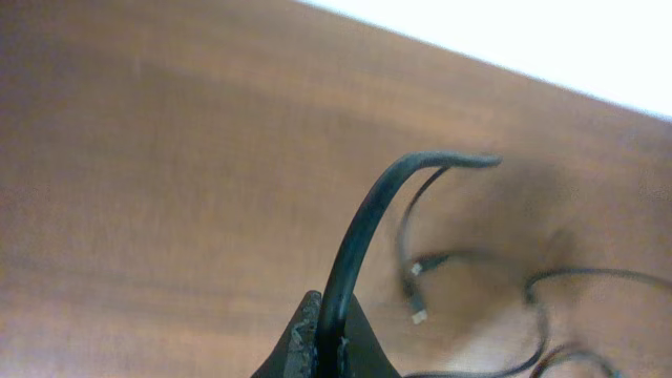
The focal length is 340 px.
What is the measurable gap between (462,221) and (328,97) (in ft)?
0.78

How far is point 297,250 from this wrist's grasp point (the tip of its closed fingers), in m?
0.30

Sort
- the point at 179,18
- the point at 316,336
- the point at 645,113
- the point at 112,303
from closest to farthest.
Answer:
the point at 316,336 → the point at 112,303 → the point at 179,18 → the point at 645,113

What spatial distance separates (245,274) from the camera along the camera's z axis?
14.51 inches

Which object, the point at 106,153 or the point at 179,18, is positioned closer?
the point at 106,153

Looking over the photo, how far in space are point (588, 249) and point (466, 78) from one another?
12.07 inches

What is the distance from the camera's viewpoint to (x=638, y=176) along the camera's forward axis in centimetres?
54.7

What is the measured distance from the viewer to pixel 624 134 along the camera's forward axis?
0.56m

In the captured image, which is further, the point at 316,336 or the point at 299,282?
the point at 299,282

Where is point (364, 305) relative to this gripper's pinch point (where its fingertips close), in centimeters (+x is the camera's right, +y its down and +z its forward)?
(3.3, 10.0, 29.9)

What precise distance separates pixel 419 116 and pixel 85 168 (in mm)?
397

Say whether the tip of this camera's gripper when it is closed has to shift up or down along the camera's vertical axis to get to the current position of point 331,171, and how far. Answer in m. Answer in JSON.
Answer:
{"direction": "up", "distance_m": 0.056}

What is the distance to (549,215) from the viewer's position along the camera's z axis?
1.595ft

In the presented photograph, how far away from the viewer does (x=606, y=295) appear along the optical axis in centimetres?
48.5

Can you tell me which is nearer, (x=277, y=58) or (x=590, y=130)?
(x=277, y=58)

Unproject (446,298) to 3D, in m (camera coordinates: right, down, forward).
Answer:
(0.136, 0.135, 0.422)

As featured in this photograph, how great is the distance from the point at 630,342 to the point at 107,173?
708 millimetres

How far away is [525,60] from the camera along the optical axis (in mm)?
509

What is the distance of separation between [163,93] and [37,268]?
0.21 metres

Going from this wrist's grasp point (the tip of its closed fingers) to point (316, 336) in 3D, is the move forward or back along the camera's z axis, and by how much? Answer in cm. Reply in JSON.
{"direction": "back", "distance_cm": 2.6}

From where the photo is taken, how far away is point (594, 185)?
1.704 feet

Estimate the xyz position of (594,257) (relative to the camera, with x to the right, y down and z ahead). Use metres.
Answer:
(0.376, 0.099, 0.493)

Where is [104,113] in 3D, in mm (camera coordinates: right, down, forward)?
(-251, -82, 364)

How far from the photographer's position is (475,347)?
0.42m

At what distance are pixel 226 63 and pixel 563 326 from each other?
55.6cm

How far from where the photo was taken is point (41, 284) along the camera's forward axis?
32.1cm

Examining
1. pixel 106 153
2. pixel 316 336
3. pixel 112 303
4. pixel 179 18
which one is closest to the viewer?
pixel 316 336
